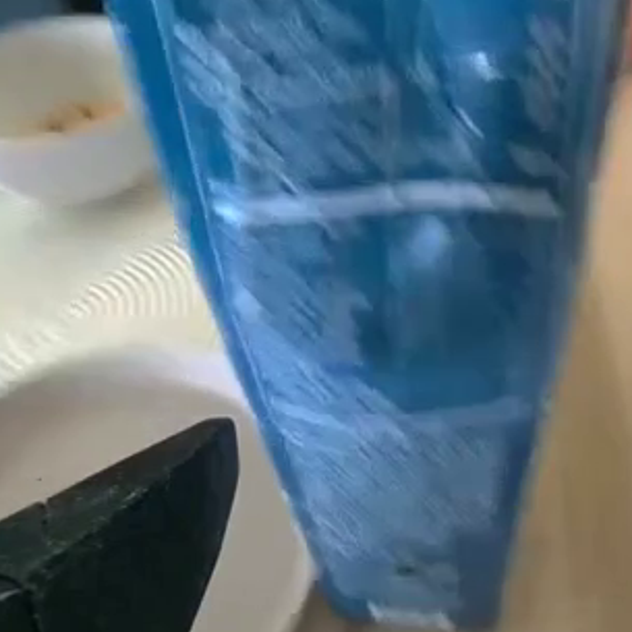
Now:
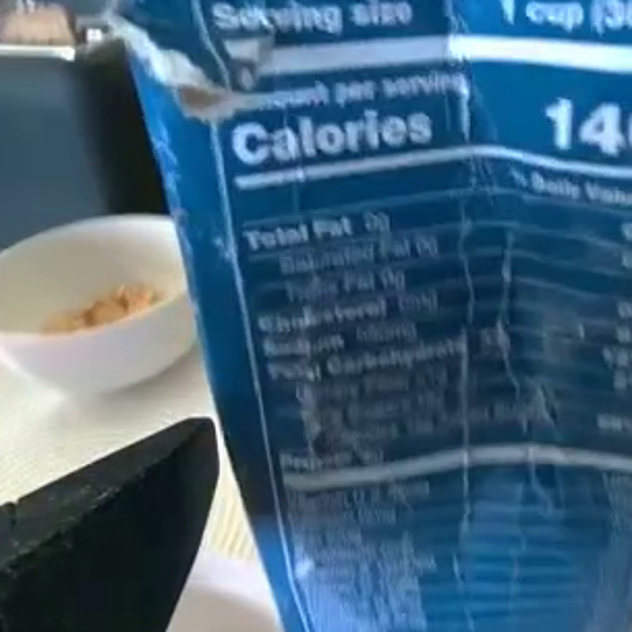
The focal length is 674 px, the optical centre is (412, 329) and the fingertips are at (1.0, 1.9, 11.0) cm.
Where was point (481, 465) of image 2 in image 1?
[405, 203]
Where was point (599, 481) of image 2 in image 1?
[520, 223]
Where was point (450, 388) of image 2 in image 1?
[373, 117]
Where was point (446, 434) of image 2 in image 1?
[370, 167]
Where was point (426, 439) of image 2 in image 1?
[352, 172]
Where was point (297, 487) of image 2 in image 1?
[230, 219]
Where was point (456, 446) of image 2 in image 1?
[381, 181]
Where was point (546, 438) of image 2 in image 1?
[466, 173]
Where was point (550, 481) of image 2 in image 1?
[472, 227]
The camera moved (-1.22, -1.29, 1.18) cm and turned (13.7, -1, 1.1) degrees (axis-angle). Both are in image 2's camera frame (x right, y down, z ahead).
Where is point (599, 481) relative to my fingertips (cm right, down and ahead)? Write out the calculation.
In image 1: (520, 223)
Lens distortion: small
Corrected for the turn = (520, 223) rotated by (-13.7, 1, -1.1) degrees = (531, 383)
Parallax in y = 383 - 481 = -98 px
Pixels from centre = 383 - 329 = 54 px
Depth = (focal length * move down - pixels from centre * move ahead) / parallax = (674 * (-1.29) - 54 * 1.18) / (-98) = (-869.46 - 63.72) / (-98) = -933.18 / (-98) = 9.5 cm
Right of the camera = (x - centre x) * depth / focal length = (599 - 412) * 9.5 / 674 = 2.6 cm
Down from the camera = (y - centre y) * depth / focal length = (481 - 329) * 9.5 / 674 = 2.1 cm
Offset = (right, down, depth) - fingertips = (2.6, 2.1, 9.5) - (1.0, 1.9, 11.0) = (1.6, 0.2, -1.5) cm
Would the fingertips close on that exact spot? yes
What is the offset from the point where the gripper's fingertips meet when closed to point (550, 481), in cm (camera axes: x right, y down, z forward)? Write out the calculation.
In image 1: (472, 227)
Lens distortion: small
Corrected for the turn = (472, 227) rotated by (-13.7, 1, -1.1) degrees = (483, 388)
Parallax in y = 388 - 481 = -93 px
Pixels from centre = 388 - 329 = 59 px
Depth = (focal length * move down - pixels from centre * move ahead) / parallax = (674 * (-1.29) - 59 * 1.18) / (-93) = (-869.46 - 69.62) / (-93) = -939.08 / (-93) = 10.1 cm
Right of the camera = (x - centre x) * depth / focal length = (550 - 412) * 10.1 / 674 = 2.1 cm
Down from the camera = (y - centre y) * depth / focal length = (481 - 329) * 10.1 / 674 = 2.3 cm
Offset = (right, down, depth) - fingertips = (2.1, 2.3, 10.1) - (1.0, 1.9, 11.0) = (1.1, 0.4, -0.9) cm
Would the fingertips close on that exact spot? yes
